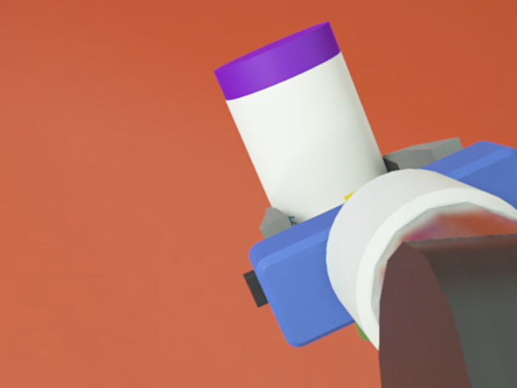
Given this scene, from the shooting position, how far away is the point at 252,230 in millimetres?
1612

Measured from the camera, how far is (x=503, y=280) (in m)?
0.123

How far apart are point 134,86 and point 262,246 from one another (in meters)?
1.639

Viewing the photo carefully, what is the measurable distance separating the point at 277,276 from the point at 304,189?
9.0 cm

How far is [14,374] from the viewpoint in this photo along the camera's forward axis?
1.422m

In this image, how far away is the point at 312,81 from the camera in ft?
1.048

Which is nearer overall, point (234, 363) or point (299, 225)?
point (299, 225)

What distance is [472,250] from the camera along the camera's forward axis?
13.1 cm

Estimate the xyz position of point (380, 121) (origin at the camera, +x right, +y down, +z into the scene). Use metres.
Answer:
(0.304, -0.181, 1.792)

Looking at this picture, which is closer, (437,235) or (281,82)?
(437,235)

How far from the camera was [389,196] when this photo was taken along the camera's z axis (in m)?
0.219

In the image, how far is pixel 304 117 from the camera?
1.054 ft

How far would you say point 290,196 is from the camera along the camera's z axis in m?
0.336

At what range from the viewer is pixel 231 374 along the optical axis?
143.0cm

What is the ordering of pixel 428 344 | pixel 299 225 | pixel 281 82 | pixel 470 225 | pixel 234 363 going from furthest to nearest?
1. pixel 234 363
2. pixel 281 82
3. pixel 299 225
4. pixel 470 225
5. pixel 428 344

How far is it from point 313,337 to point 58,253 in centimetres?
139.7

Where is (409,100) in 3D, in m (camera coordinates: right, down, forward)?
(0.387, -0.238, 1.832)

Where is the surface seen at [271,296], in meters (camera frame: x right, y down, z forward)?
(0.005, 0.036, 0.250)

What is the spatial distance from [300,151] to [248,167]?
4.539 feet

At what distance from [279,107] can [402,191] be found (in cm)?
11.5

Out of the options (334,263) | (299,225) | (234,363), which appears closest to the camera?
(334,263)

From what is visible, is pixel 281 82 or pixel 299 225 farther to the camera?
pixel 281 82

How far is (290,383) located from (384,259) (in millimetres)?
1271
